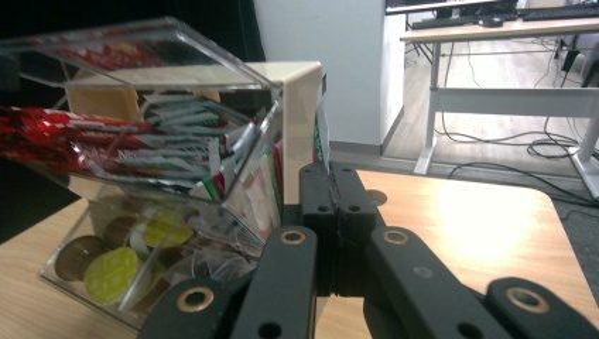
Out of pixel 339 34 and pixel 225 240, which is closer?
pixel 225 240

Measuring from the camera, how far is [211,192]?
19.9 cm

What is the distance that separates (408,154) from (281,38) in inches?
40.97

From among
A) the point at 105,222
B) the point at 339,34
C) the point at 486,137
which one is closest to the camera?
the point at 105,222

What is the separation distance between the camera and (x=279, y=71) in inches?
9.08

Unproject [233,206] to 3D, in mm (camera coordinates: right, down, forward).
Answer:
(-38, 22, 178)

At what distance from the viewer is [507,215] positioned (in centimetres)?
42.8

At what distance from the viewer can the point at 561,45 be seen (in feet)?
9.596

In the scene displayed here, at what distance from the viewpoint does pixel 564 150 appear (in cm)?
174.0

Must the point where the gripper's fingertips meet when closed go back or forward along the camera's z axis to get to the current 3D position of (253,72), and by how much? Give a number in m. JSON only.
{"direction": "forward", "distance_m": 0.067}

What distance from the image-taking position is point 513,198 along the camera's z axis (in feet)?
1.505

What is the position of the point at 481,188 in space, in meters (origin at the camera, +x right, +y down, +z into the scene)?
(0.291, 0.031, 0.488)

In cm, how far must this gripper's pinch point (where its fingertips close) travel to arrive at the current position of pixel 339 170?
0.9

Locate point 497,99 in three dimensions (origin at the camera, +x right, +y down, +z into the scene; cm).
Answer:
(106.2, -37.1, 162.7)

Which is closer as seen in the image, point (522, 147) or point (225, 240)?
point (225, 240)

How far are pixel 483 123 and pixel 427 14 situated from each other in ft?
2.948

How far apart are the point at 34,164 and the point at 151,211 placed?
0.421 feet

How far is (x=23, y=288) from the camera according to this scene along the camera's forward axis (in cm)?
41.5

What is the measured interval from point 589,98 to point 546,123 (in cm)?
57.1

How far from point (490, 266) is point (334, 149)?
1.698 metres

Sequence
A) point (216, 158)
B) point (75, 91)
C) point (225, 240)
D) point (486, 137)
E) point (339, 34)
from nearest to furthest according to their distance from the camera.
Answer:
point (216, 158) → point (225, 240) → point (75, 91) → point (339, 34) → point (486, 137)

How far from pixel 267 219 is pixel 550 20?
5.254 feet

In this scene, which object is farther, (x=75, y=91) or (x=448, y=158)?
(x=448, y=158)

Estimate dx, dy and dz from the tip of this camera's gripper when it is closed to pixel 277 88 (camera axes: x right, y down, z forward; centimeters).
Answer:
(-2.3, -6.0, 9.3)

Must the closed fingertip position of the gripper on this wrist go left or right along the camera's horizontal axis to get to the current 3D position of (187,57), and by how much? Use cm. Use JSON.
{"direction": "left", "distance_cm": 7.0}

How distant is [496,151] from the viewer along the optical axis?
1.821 meters

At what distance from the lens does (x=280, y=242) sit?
0.067 meters
